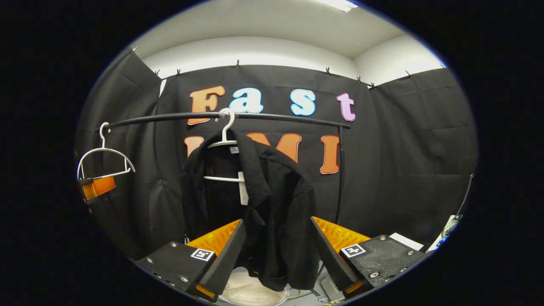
Now find how far pixel (276, 80) is from pixel (279, 218). (in cm) -> 109.3 centimeters
Judge whether pixel (279, 218) lies more than 50 centimeters away from the camera. -> No
In terms of distance from the camera, does pixel (279, 109) exceed pixel (236, 192)? -> Yes
Let me know the depth of pixel (216, 195). (in cm) -> 33.2 centimeters
Next, the distance between pixel (279, 109) and pixel (275, 75). (in cm) -> 38.2 centimeters
From the camera, how far is pixel (276, 80) in cm? -> 93.5 centimeters
Is it pixel (206, 229) or pixel (275, 75) that's farther from the camera? -> Pixel (275, 75)
